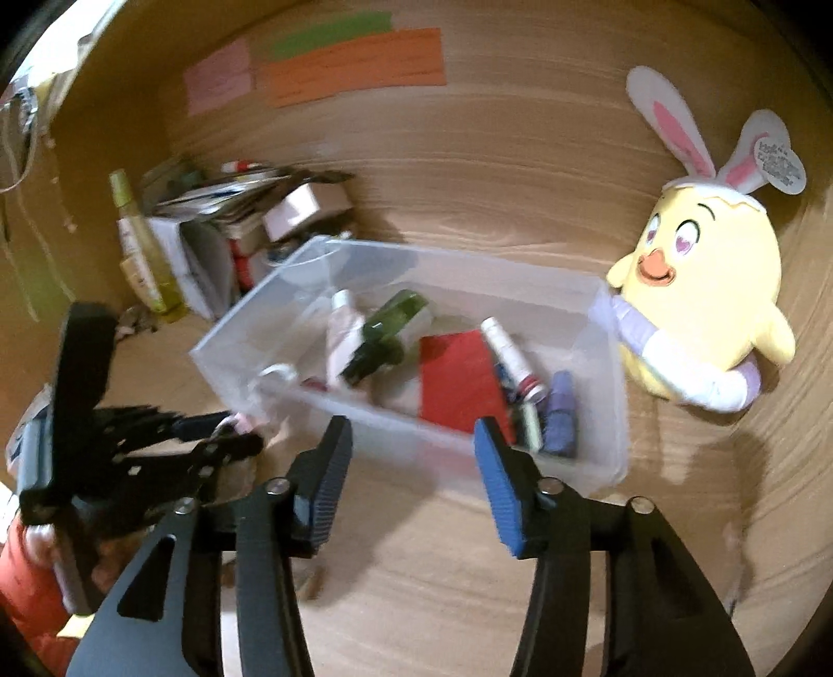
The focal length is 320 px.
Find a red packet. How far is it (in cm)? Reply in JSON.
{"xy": [461, 389], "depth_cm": 22.0}
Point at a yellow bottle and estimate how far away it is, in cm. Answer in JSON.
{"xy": [146, 266], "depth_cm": 28.6}
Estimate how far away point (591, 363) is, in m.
0.203
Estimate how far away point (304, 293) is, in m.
0.282
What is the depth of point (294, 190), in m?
0.287
